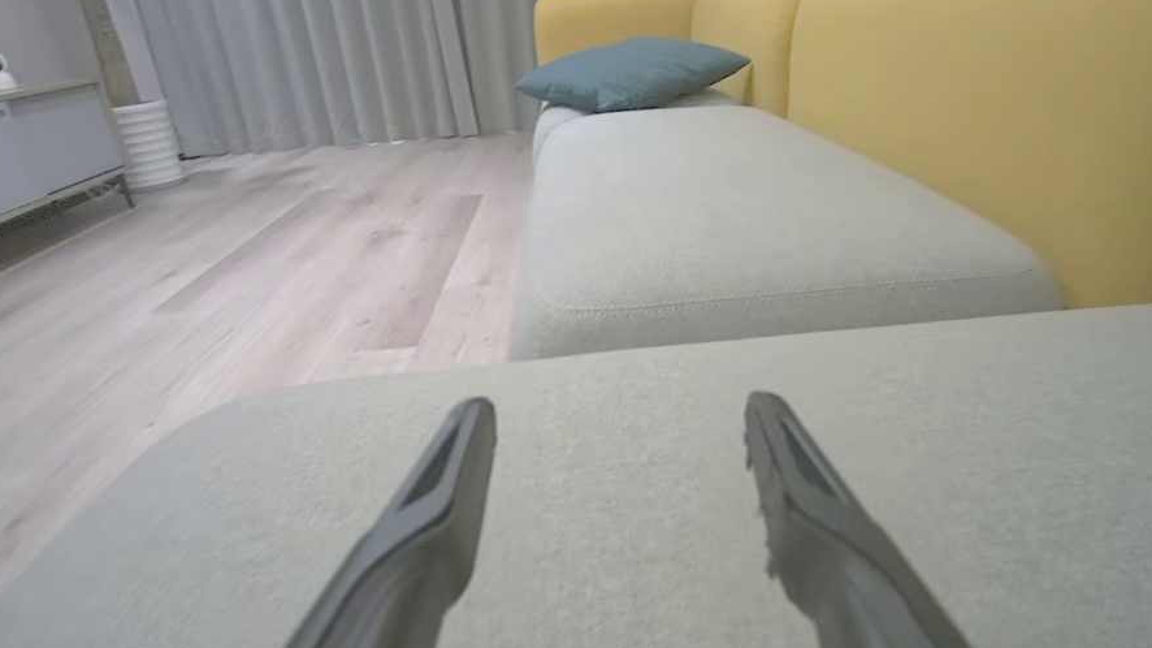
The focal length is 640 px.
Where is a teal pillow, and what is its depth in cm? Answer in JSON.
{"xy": [631, 76], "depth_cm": 157.3}
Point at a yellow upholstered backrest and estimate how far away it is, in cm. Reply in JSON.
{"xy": [1139, 63], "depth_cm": 55.9}
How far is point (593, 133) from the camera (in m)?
1.248
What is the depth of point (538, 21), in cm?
262.5
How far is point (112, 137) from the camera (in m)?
2.431
